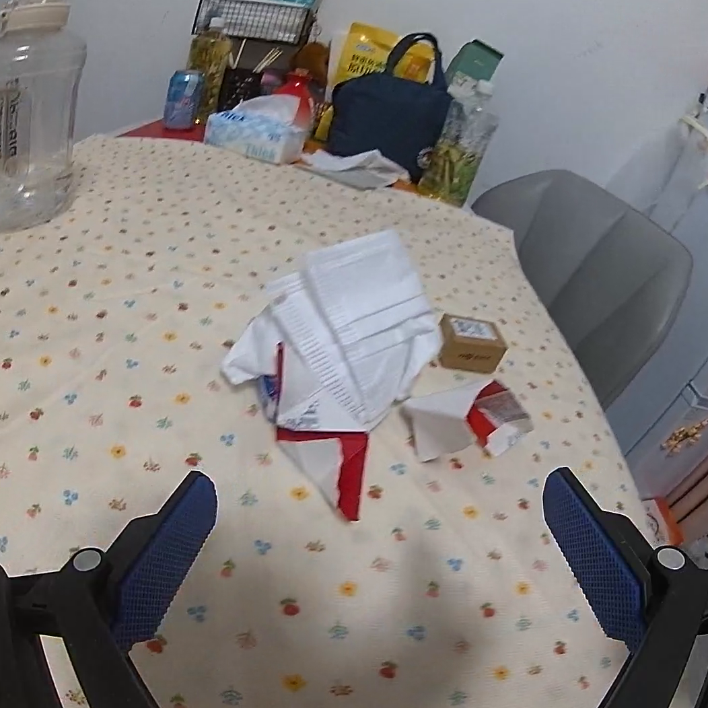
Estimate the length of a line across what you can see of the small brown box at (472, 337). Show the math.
Actual size ~ 3.9 cm
Edge pixels: (468, 370), (475, 319)
Apparent size = sqrt((475 - 468)**2 + (370 - 319)**2) = 51 px
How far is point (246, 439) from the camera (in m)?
0.197
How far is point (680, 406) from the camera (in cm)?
92.8
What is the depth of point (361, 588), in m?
0.157
